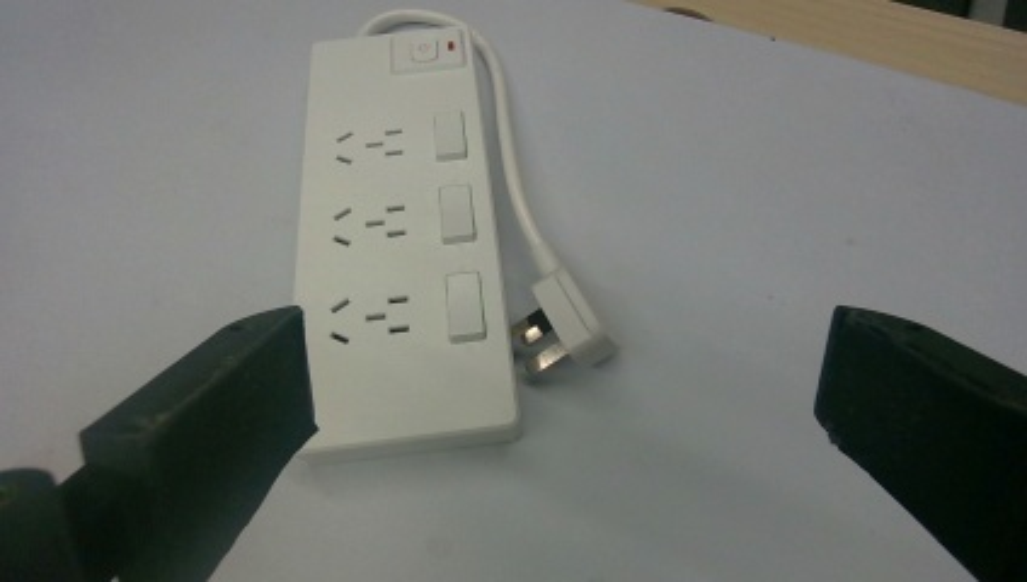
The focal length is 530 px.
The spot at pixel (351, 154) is 0.9 inches above the table.
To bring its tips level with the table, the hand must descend 4.3 inches.
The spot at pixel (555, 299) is 1.3 inches above the table.
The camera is 8.4 inches above the table.
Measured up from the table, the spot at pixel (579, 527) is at 0.0 inches.
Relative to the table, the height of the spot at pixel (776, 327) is 0.0 inches.
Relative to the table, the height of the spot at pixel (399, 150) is 1.0 inches.
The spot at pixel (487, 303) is 1.0 inches above the table.
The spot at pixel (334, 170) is 0.9 inches above the table.
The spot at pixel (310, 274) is 0.9 inches above the table.
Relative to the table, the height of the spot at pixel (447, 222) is 1.0 inches.
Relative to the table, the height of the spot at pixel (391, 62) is 1.0 inches.
